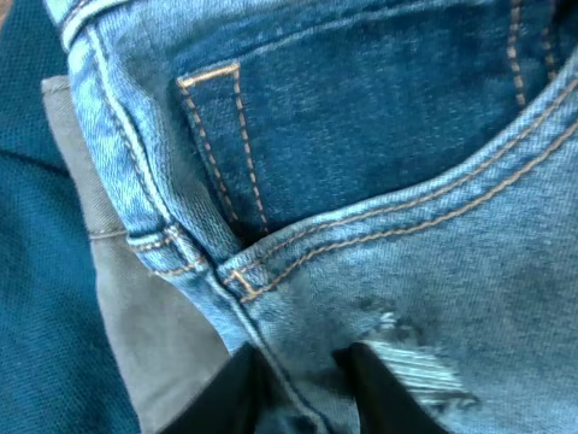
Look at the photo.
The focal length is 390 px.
The distance from the camera to point 325,335 is 8.7 cm.
Measured from the camera, point 24,222 is 10.6 cm away.
In camera coordinates, point 367,19 has a depth of 7.5 cm.
Seen from the camera, point 4,46 lies at a depth of 10.1 cm.
In this image, the depth of point 145,271 is roughly 9.7 cm.
The distance separating point 145,271 and point 6,172 is roughly 4.7 cm.
The z-distance from the camera to point 6,172 is 10.5 cm.
